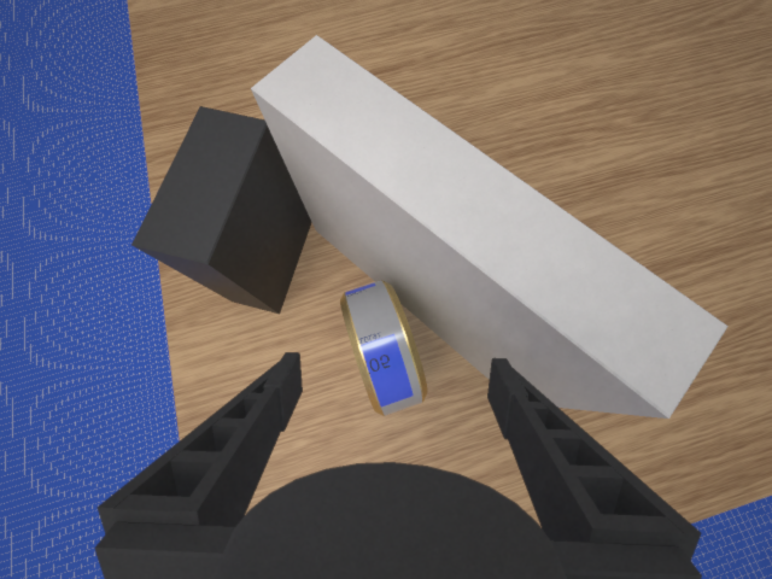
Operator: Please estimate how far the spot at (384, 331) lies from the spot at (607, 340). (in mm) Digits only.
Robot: 107
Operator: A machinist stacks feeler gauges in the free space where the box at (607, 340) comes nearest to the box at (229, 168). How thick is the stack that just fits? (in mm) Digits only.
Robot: 6
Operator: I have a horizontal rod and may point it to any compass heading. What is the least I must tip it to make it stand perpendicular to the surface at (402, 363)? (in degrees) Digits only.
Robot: 66
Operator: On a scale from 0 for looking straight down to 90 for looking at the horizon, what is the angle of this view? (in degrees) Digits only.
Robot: 16
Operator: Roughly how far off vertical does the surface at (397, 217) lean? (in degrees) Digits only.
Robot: 0
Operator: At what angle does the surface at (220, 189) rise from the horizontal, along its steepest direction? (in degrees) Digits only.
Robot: 0
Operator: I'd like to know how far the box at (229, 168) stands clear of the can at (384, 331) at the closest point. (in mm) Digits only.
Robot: 54
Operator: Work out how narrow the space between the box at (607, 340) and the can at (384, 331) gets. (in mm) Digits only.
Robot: 5
